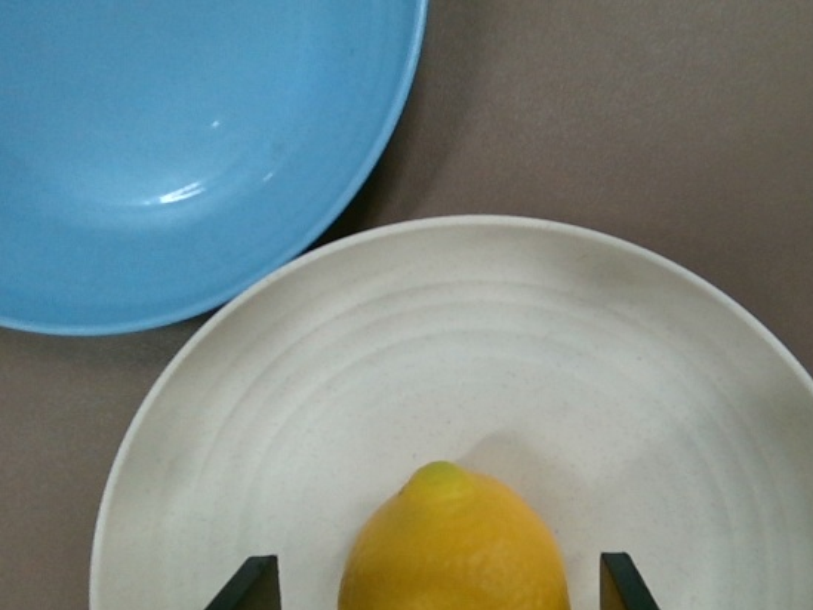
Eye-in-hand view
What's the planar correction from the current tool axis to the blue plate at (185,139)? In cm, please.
left: 7.8 centimeters, then up: 12.4 centimeters
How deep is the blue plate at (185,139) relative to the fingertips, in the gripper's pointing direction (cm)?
2.4 centimeters
